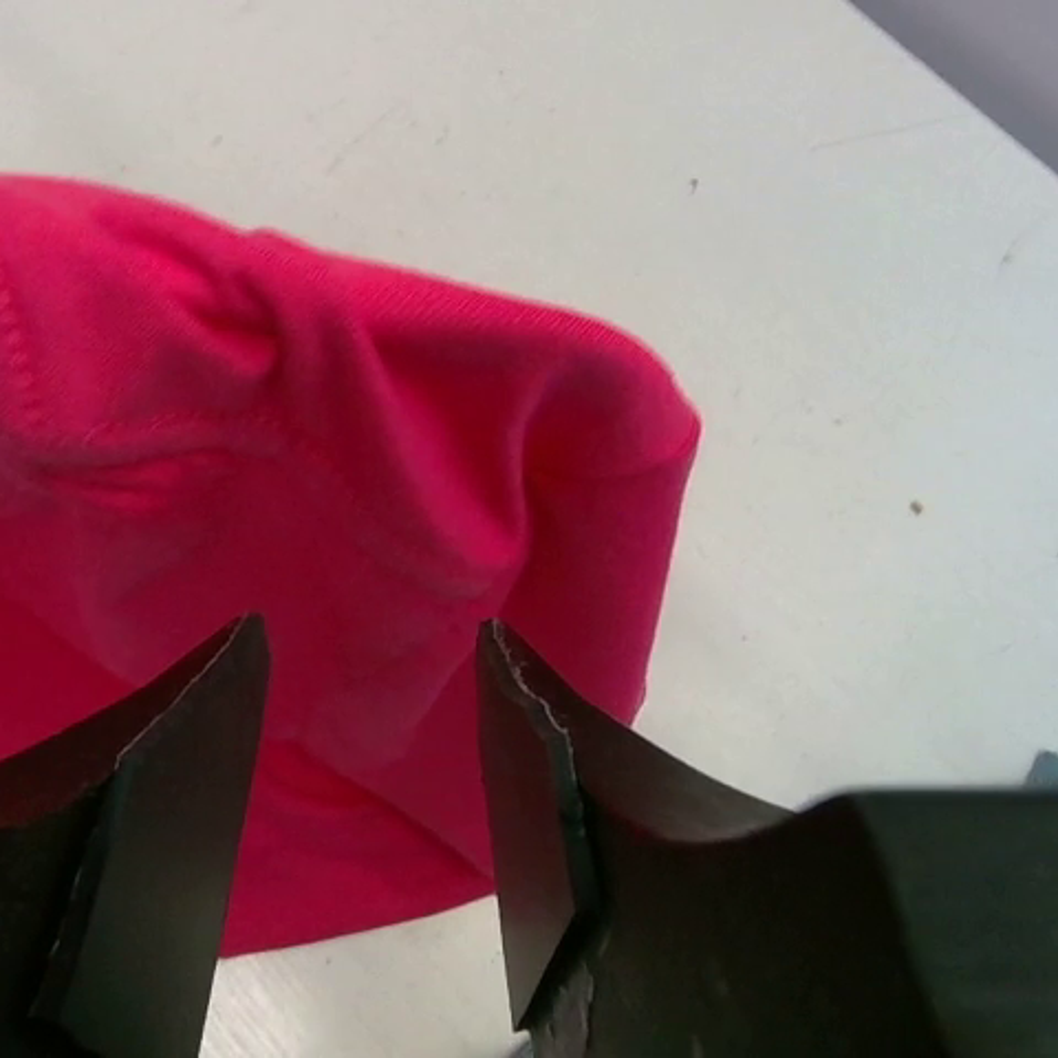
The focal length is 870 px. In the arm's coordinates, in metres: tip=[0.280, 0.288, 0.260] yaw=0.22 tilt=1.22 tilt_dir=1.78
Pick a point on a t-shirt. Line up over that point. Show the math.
T-shirt: at (104, 325)
Spot straight below the gripper: (371, 759)
Gap right in the picture ≈ -0.040 m
Gap up in the picture ≈ 0.038 m
Picture right, in the arm's axes = (cos(yaw), sin(yaw)) = (cos(0.22), sin(0.22)) = (0.976, 0.218)
Picture up, in the arm's axes = (-sin(yaw), cos(yaw)) = (-0.218, 0.976)
Move = gap right · picture right + gap up · picture up = -0.040 · (0.976, 0.218) + 0.038 · (-0.218, 0.976) = (-0.047, 0.028) m
Goal = tip + move = (0.280, 0.288) + (-0.047, 0.028) = (0.233, 0.316) m
Length of the move = √((-0.047)² + 0.028²) = 0.055 m
Lined up to begin with (within 0.02 m)? 0.055 ≥ 0.02, so no
